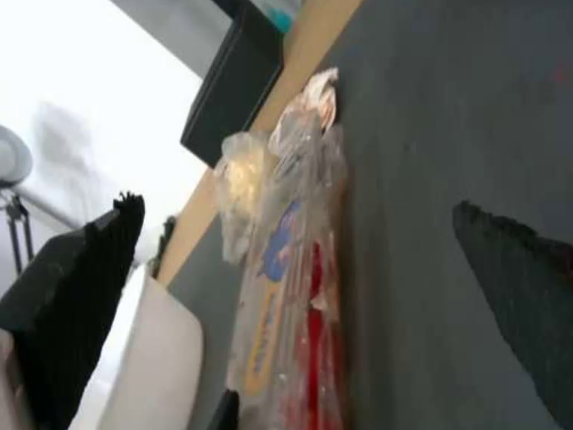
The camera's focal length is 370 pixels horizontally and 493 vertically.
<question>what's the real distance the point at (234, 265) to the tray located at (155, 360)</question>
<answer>The 3D distance between the point at (234, 265) and the tray located at (155, 360) comes to 0.125 metres.</answer>
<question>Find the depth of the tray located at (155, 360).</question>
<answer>The tray located at (155, 360) lies at roughly 0.391 metres from the camera.</answer>
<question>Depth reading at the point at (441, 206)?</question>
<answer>The point at (441, 206) sits 0.216 metres from the camera.</answer>
